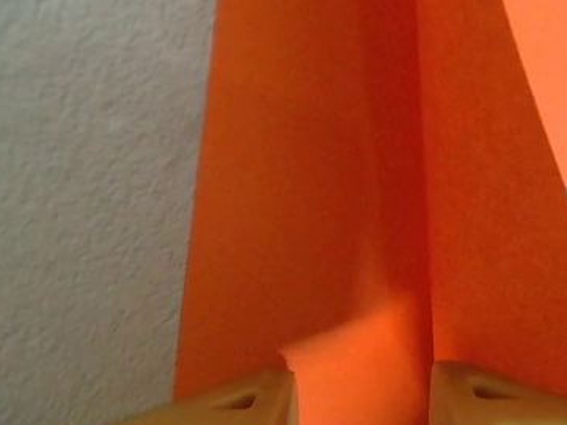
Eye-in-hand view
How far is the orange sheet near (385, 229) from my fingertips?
Distance from the claw tips to the orange sheet near (385, 229) is estimated at 2.5 cm.
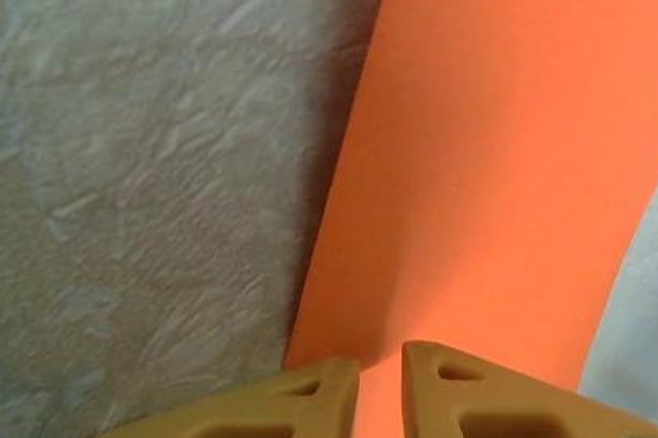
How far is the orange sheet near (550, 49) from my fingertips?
Distance from the claw tips to the orange sheet near (550, 49) is estimated at 5.4 cm.
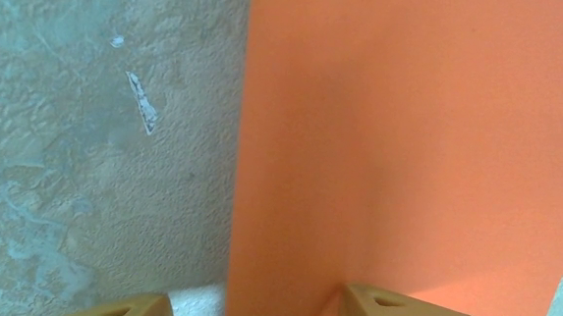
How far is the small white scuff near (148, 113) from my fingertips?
Distance from the claw tips to the small white scuff near (148, 113) is estimated at 5.2 cm.
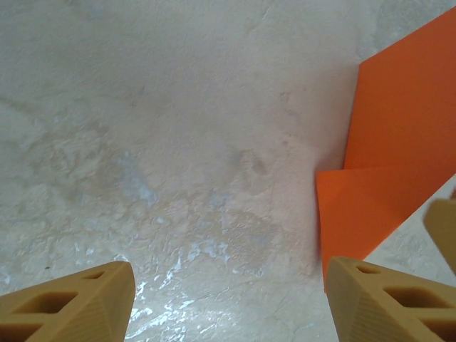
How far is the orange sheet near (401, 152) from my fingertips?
Distance from the claw tips to the orange sheet near (401, 152) is estimated at 15.1 cm.
